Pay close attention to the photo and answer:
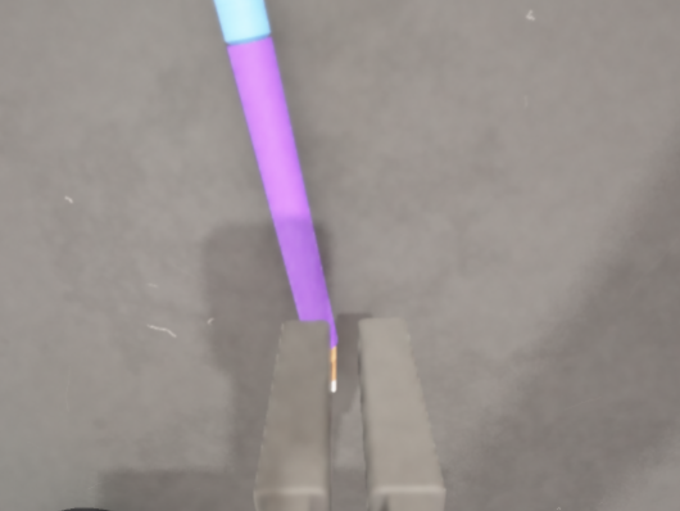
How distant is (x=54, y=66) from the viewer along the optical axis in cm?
9.3

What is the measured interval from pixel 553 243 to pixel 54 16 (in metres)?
0.13

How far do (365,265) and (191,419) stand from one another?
87 mm

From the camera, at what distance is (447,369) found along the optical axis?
140 millimetres

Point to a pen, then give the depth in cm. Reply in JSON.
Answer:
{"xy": [273, 141], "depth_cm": 9.3}

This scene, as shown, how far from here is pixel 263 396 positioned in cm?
14.7

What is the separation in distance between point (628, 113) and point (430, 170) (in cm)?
4.5

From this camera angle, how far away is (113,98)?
3.80 inches

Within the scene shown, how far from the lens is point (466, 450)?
16.1 cm

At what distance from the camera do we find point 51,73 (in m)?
0.09

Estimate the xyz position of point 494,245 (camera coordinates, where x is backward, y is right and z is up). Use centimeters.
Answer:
(-11.7, 4.1, 0.3)

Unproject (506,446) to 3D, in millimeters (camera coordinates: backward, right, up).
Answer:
(-160, 59, -68)

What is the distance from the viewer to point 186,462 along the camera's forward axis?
0.17 meters

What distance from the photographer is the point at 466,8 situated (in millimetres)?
88

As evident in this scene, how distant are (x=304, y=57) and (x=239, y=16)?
17 mm
